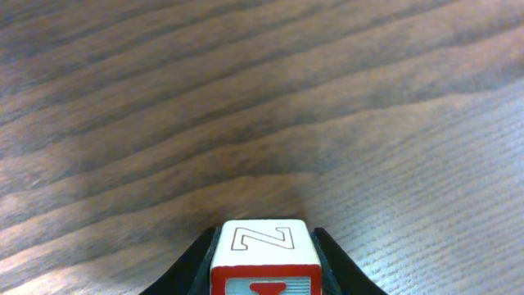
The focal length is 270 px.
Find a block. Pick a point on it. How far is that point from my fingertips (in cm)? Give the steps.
Where the fingertips would meet: pixel (261, 241), depth ≈ 9.5 cm
Block: pixel (266, 261), depth ≈ 7.2 cm
Ahead = object depth − fingertip depth = 7.2 − 9.5 = -2.3 cm
Right of the fingertips ≈ 0.2 cm
Down from the fingertips ≈ -0.3 cm
Straight-line distance = √(ahead² + right² + down²) = √((-2.3)² + 0.2² + (-0.3)²) = 2.3 cm
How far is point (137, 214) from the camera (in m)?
0.098
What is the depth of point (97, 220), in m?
0.097
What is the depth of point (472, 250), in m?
0.112
